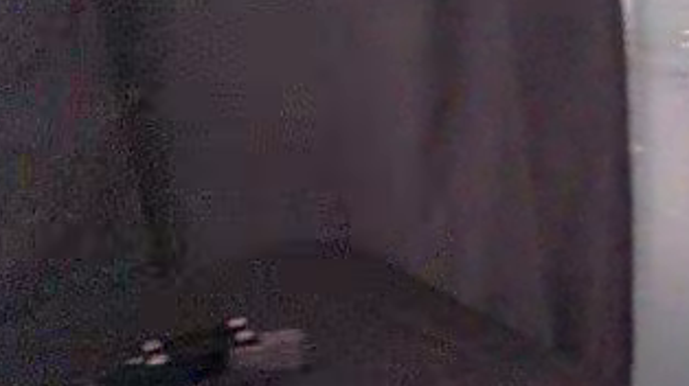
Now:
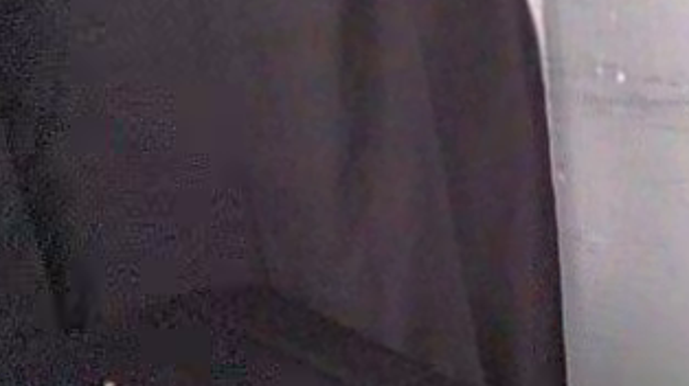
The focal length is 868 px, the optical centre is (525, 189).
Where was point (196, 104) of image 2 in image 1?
[293, 64]
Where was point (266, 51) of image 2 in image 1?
[361, 16]
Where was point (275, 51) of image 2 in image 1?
[369, 16]
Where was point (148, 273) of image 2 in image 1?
[241, 225]
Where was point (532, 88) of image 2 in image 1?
[616, 61]
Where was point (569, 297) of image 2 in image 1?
[642, 268]
